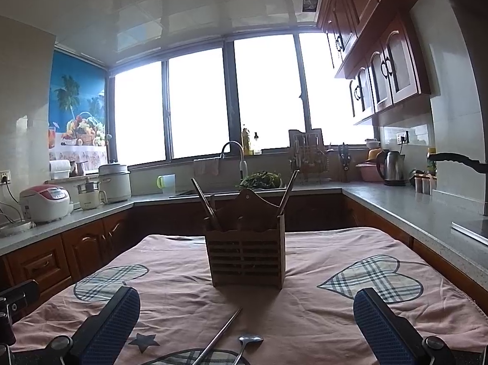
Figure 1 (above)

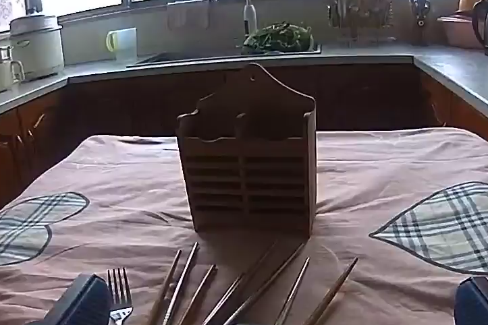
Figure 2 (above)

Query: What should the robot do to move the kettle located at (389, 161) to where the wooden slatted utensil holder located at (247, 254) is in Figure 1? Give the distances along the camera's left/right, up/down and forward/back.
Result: Left: 91.2 centimeters, down: 40.6 centimeters and back: 95.9 centimeters.
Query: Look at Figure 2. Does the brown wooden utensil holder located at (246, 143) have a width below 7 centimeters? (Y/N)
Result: N.
